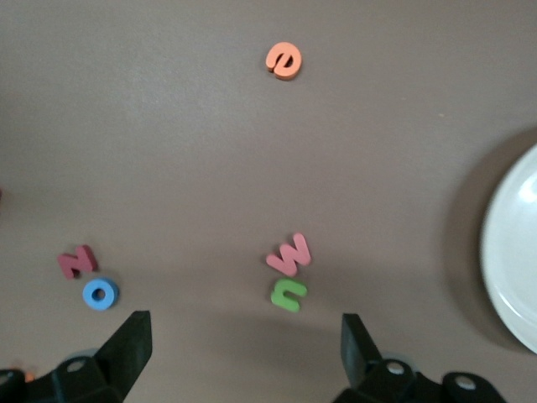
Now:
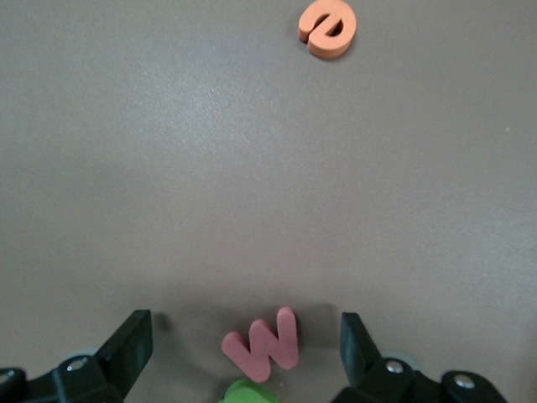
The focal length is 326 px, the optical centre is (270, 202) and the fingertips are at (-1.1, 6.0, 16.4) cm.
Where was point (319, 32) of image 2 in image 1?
[279, 66]
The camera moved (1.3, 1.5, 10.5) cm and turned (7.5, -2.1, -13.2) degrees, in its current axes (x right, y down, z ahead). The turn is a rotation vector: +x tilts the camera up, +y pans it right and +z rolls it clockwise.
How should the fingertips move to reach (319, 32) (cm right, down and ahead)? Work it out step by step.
Match in image 1: (279, 66)
Lens distortion: small
Corrected for the turn = (279, 66) rotated by (-7.5, 2.1, 13.2) degrees = (315, 120)
Shift in y = 120 - 32 = 88 px
Pixels from centre = 120 - 202 = -82 px
Depth = (focal length · move down - pixels from centre · move ahead) / shift = (326 · 1.5 - (-82) · 10.5) / 88 = (489 - (-861)) / 88 = 1350 / 88 = 15.3 cm
Right of the camera = (x - centre x) · depth / focal length = (319 - 270) · 15.3 / 326 = 2.3 cm
Down from the camera = (y - centre y) · depth / focal length = (32 - 202) · 15.3 / 326 = -8.0 cm
From the fingertips = (right, down, depth) - fingertips = (2.3, -8.0, 15.3) - (-1.1, 6.0, 16.4) = (3.4, -14.0, -1.1) cm
Between the fingers? no
